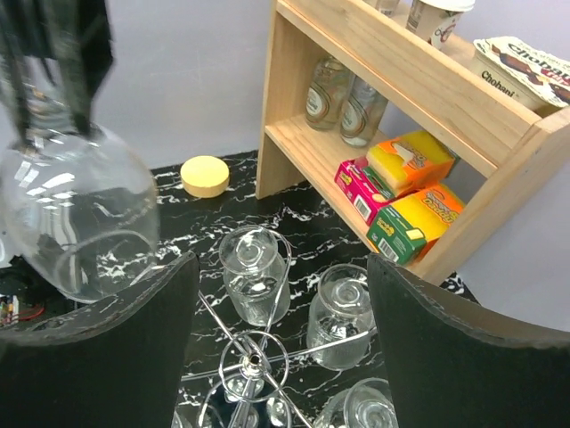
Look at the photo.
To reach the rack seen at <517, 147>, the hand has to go right.
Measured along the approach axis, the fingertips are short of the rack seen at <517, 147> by 15.2 cm.
